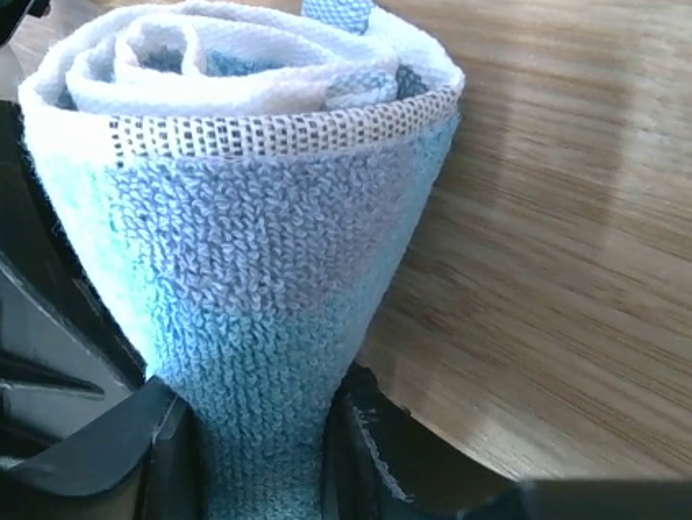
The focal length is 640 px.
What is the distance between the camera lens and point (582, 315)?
0.361 feet

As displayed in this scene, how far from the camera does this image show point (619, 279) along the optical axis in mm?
104

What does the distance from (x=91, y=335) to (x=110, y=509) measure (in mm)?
112

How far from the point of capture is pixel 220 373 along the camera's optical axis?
0.096m

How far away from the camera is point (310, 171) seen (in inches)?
3.19

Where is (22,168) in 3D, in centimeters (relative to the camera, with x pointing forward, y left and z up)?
(17.1, 9.0, 2.6)

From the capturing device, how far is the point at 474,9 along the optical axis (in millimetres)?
109

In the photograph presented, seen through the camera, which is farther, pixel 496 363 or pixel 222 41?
pixel 496 363

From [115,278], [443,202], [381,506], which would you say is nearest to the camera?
[381,506]

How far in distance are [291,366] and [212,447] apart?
0.022 meters

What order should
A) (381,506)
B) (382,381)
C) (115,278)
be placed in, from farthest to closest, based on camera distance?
(382,381) > (115,278) > (381,506)

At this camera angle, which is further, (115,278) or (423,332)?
(423,332)

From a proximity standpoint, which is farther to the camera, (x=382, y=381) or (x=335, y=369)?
(x=382, y=381)

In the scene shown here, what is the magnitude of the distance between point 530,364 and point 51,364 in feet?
0.409

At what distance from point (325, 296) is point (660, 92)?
54mm

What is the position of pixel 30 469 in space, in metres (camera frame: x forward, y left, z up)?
(0.070, 0.037, -0.025)

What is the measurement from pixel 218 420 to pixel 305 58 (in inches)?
2.35

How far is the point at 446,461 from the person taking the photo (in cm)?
8.2

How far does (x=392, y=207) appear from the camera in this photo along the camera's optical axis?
92 millimetres

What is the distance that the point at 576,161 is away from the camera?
104 mm

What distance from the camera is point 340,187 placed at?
0.084 meters

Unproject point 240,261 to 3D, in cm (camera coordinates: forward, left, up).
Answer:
(8.5, 1.4, 0.0)

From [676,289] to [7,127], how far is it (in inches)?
6.58
